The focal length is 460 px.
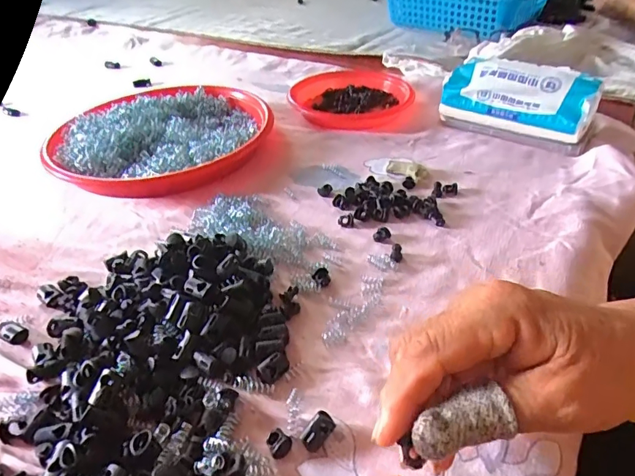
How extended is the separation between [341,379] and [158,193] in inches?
11.22

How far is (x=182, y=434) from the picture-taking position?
0.834ft

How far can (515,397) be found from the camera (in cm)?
18.8

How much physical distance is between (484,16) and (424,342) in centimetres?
94.3

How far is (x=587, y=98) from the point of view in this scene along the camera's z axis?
0.496 metres

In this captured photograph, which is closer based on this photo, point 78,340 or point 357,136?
point 78,340

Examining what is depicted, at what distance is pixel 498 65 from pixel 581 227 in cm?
25.1

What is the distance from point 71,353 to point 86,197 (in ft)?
0.721

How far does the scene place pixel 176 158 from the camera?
1.594 ft

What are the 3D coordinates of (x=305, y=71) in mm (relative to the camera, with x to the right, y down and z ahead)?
(-21, -281, 779)

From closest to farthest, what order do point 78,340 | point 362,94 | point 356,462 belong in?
point 356,462 < point 78,340 < point 362,94

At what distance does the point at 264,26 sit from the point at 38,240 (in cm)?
75.4

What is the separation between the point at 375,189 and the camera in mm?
448

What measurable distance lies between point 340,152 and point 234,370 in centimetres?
32.0

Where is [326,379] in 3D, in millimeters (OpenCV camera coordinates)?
(5, 89, 289)

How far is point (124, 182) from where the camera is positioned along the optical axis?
46.1 centimetres

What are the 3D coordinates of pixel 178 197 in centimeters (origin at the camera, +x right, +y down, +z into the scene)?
(-14.0, -4.1, 46.7)

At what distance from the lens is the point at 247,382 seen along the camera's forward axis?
27.9cm

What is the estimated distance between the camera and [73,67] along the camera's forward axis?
85.4cm

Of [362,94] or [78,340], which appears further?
[362,94]

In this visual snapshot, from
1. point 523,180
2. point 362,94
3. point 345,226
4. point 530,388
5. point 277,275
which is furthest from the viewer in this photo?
point 362,94

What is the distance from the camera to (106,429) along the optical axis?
0.821ft

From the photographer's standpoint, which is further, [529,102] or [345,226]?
[529,102]
